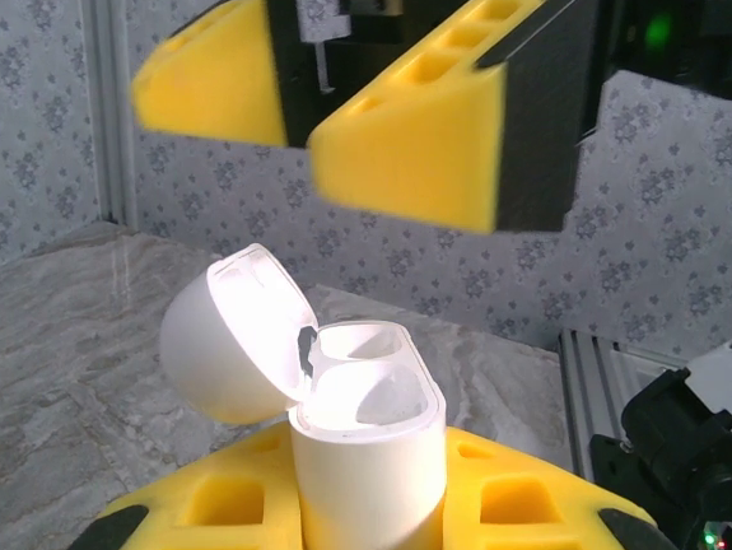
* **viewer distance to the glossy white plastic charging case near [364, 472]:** 2.3 inches
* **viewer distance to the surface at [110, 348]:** 20.9 inches
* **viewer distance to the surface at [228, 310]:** 2.4 inches
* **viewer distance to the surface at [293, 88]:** 7.9 inches
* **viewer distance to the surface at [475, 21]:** 4.3 inches
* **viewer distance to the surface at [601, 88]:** 5.2 inches
